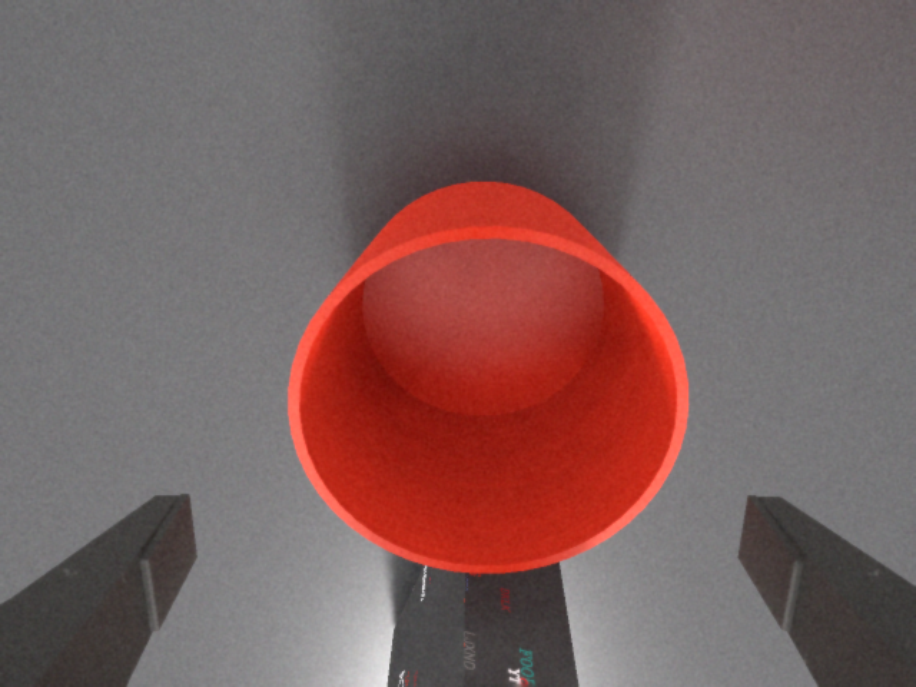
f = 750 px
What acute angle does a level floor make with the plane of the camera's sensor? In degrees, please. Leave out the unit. 25
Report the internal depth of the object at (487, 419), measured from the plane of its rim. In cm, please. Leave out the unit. 6
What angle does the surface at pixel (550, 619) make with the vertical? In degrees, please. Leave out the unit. 0
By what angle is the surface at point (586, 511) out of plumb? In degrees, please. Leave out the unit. 5
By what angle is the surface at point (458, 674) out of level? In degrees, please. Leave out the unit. 90
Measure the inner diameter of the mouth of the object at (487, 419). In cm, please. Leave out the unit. 8
